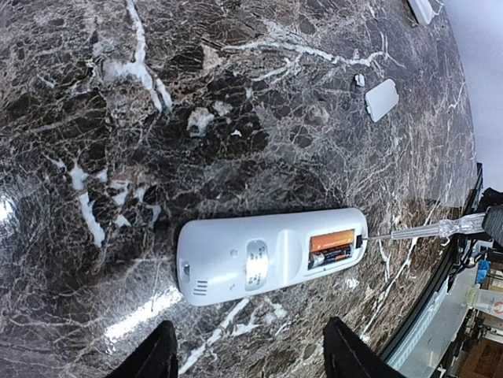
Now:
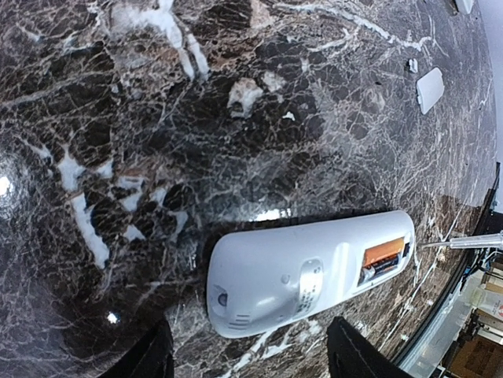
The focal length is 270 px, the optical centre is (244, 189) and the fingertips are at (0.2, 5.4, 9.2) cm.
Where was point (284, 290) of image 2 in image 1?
[233, 262]
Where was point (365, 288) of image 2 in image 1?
[317, 272]
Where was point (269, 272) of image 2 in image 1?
[220, 247]
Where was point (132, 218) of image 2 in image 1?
[121, 210]
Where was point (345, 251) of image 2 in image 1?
[289, 236]
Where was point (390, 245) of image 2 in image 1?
[337, 235]
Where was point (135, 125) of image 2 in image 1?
[122, 145]
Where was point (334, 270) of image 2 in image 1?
[279, 251]
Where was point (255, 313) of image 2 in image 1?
[211, 280]
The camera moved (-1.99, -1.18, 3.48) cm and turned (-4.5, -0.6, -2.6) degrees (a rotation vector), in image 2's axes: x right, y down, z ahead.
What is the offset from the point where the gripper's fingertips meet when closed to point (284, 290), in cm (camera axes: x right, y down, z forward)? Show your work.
Same point in image 1: (233, 262)
Lens distortion: small
Corrected for the turn = (233, 262) rotated by (4.5, 0.6, 2.6) degrees = (233, 239)
Disparity in x = 233 - 284 = -51 px
Pixels from centre = 233 - 244 = -11 px
Depth = (focal length * move right - pixels from centre * move ahead) / disparity = (270 * (-1.99) - (-11) * 3.48) / (-51) = (-537.3 - (-38.28)) / (-51) = -499.02 / (-51) = 9.8 cm
Right of the camera: about 1.5 cm
Down from the camera: about 3.8 cm
Offset = (right, down, depth) - fingertips = (1.5, 3.8, 9.8) - (0.2, 5.4, 9.2) = (1.3, -1.6, 0.6) cm
If I closed now, would that point be between the fingertips? maybe
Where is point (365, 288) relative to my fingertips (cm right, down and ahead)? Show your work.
Same point in image 1: (317, 272)
Lens distortion: too large to triangulate
Estimated depth: about 12.9 cm
Right of the camera: about 6.5 cm
Down from the camera: about 5.3 cm
Offset = (right, down, depth) - fingertips = (6.5, 5.3, 12.9) - (0.2, 5.4, 9.2) = (6.3, -0.1, 3.7) cm
If I closed now, would that point be between the fingertips? no
